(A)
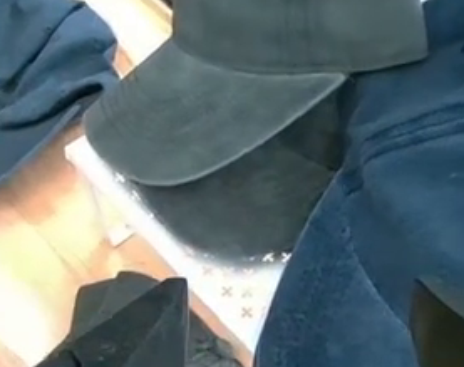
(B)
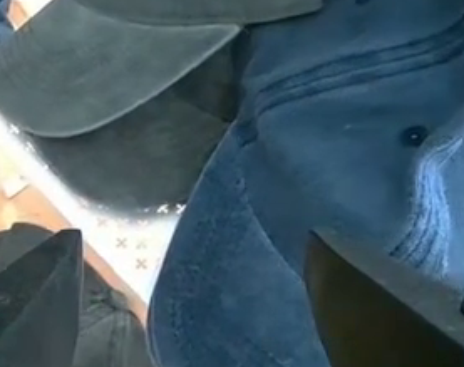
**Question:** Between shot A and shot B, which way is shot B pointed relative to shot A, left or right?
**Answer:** right

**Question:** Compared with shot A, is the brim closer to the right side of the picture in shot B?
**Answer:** no

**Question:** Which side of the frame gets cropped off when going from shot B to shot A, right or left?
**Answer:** right

